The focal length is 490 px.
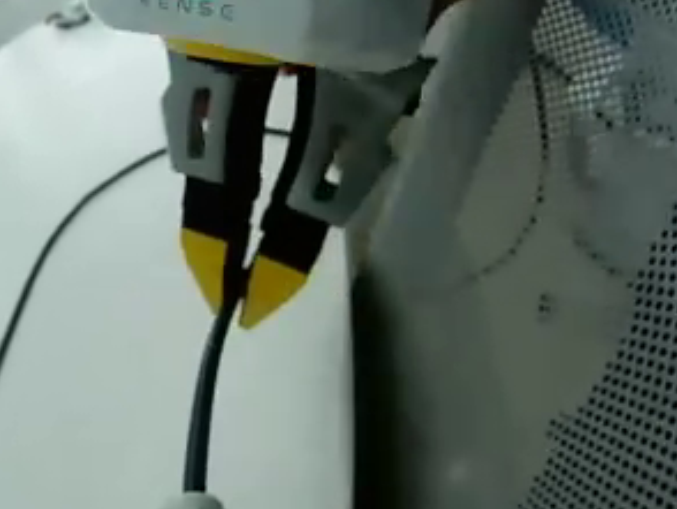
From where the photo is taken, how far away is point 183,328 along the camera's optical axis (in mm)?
296

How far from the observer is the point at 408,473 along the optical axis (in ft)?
0.722

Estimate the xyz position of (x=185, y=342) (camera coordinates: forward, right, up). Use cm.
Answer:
(28.8, -9.4, -5.4)

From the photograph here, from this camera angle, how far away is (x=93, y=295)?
12.88 inches

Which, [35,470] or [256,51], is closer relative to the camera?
[256,51]

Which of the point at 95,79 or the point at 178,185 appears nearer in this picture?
the point at 178,185

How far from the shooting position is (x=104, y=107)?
2.028 ft

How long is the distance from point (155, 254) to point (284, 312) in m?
0.124

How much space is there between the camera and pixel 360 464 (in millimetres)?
229

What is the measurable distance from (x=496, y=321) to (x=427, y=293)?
0.156ft

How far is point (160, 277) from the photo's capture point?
33.4cm

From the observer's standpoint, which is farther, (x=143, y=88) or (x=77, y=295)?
(x=143, y=88)

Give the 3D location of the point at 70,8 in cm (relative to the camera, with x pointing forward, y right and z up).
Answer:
(117.0, -71.6, 78.2)

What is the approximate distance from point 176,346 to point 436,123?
201mm

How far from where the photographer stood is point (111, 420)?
0.811 ft

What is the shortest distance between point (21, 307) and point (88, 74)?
2.014 ft

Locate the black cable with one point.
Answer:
[199, 413]

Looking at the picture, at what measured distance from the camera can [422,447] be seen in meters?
0.229
